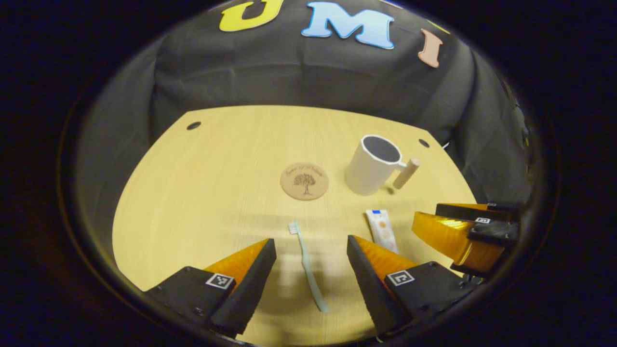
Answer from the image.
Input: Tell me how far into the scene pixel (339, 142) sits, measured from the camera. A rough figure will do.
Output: 437 mm
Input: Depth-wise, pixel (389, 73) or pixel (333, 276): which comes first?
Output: pixel (333, 276)
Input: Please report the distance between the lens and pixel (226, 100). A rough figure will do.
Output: 648 mm
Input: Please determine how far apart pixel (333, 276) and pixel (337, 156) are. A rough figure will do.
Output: 313 mm
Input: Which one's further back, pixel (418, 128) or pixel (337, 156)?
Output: pixel (418, 128)
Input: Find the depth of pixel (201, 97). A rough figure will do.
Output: 589 mm
